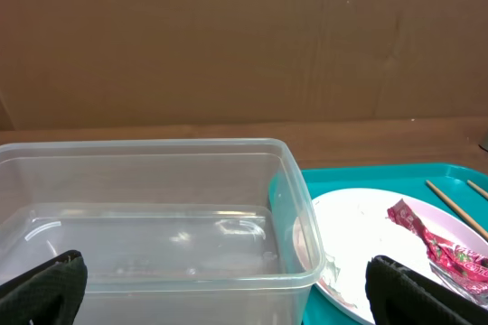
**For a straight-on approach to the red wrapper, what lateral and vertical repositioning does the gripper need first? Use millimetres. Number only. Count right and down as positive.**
(218, 124)

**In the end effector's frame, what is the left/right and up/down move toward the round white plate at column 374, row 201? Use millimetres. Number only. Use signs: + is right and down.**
(182, 130)

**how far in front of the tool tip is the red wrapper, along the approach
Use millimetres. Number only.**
110

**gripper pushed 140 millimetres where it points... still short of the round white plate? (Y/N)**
Y

